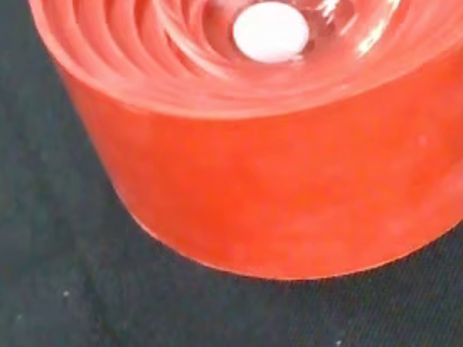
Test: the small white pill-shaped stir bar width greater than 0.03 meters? no
